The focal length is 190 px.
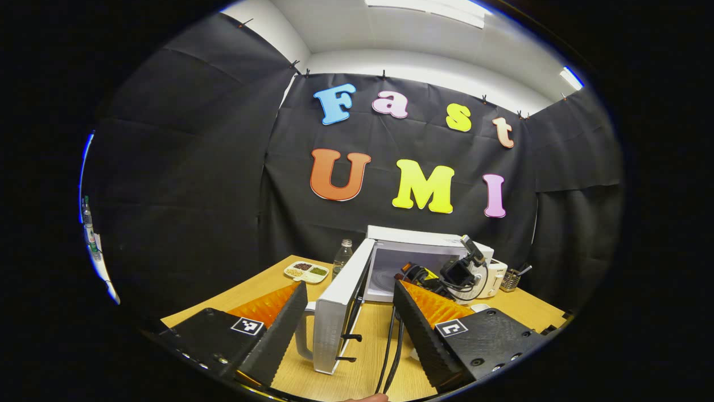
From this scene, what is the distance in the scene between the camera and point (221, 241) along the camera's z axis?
62.3 centimetres

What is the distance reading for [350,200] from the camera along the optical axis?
0.892m

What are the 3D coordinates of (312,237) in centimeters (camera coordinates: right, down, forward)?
(-22.1, 20.1, 85.8)

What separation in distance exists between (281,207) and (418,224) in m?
0.707

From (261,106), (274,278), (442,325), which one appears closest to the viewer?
(442,325)

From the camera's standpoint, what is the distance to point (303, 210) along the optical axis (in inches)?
34.10

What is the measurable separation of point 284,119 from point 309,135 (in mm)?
199

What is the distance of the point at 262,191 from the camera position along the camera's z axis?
84.3 cm

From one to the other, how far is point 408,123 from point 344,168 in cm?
48.5

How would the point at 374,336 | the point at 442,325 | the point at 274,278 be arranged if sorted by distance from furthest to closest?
the point at 274,278 → the point at 374,336 → the point at 442,325

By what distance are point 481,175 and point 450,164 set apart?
0.209 metres

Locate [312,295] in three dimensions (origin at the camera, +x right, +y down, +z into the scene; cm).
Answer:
(-13.6, 32.1, 46.9)

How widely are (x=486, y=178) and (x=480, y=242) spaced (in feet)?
1.383

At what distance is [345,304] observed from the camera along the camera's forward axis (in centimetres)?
13.2

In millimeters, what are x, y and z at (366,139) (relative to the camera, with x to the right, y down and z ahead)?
(52, -381, 935)

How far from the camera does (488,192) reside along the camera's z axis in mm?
847

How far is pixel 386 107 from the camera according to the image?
0.947 meters

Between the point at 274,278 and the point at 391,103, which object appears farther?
the point at 391,103

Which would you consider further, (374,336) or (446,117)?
(446,117)

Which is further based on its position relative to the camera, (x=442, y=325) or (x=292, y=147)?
(x=292, y=147)

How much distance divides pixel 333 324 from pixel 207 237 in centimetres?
74.6

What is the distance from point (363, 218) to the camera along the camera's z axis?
0.885m

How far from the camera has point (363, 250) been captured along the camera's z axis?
0.340 metres
